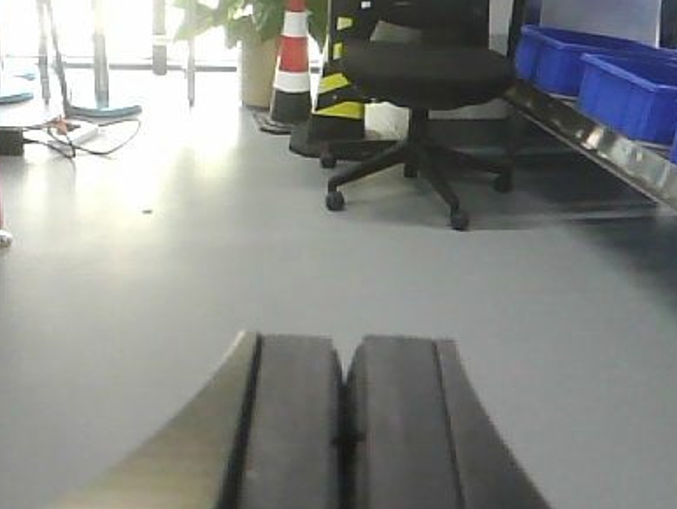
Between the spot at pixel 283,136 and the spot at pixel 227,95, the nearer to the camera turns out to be the spot at pixel 283,136.
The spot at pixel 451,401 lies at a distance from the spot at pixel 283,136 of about 3.16 meters.
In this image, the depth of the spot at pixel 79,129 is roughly 3.09 meters.
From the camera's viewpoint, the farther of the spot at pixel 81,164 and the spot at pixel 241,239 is the spot at pixel 81,164.
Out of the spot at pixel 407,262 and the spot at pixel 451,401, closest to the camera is the spot at pixel 451,401.
